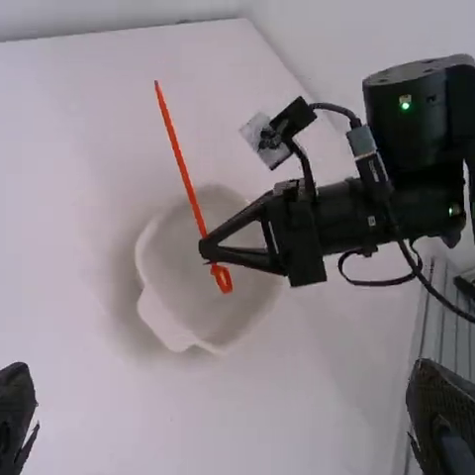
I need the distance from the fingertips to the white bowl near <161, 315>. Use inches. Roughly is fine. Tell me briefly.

About 9in straight-line.

